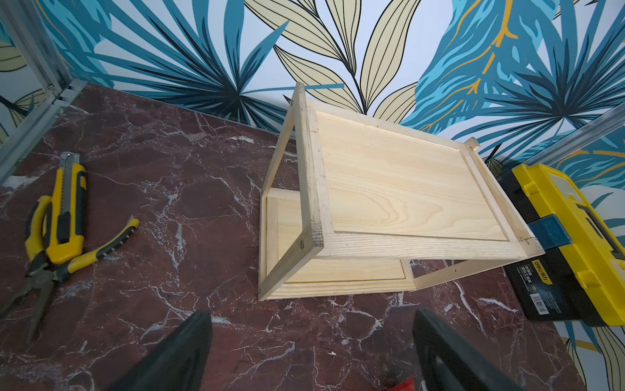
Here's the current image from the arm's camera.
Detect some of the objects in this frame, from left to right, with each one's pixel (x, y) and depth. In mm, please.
- yellow utility knife: [66, 222]; 280 mm
- wooden shelf rack: [380, 206]; 229 mm

